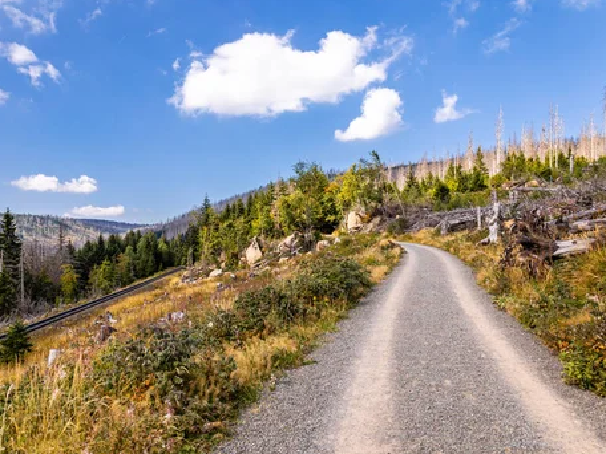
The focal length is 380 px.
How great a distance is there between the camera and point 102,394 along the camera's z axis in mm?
5038

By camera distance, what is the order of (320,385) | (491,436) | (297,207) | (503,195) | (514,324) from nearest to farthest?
(491,436)
(320,385)
(514,324)
(503,195)
(297,207)

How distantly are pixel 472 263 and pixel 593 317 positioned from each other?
12.2m

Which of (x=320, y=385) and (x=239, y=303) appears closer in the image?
(x=320, y=385)

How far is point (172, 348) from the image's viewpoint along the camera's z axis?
588 centimetres

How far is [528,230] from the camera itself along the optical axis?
1322cm

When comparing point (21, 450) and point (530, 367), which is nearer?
point (21, 450)

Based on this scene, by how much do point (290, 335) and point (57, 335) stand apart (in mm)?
21505

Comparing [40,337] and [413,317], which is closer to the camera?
[413,317]

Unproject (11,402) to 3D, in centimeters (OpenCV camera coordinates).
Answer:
(-353, 213, 428)

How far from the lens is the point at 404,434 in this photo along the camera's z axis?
15.3 ft

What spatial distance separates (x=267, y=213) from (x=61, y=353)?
6013 centimetres

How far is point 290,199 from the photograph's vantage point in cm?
5751

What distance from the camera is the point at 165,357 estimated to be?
5653mm

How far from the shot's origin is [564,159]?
246 feet

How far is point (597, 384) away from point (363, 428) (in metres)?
3.65

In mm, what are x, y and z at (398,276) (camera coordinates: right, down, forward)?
(4144, 2212, 16908)

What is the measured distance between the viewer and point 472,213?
117ft

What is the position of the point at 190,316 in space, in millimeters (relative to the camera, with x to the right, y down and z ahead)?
(-3503, 2794, 11426)

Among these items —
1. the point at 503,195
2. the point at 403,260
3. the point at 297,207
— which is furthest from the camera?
the point at 297,207

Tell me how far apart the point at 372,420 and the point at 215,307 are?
6.81 meters

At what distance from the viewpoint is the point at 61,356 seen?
22.0 feet

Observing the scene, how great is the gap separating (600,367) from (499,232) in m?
16.2
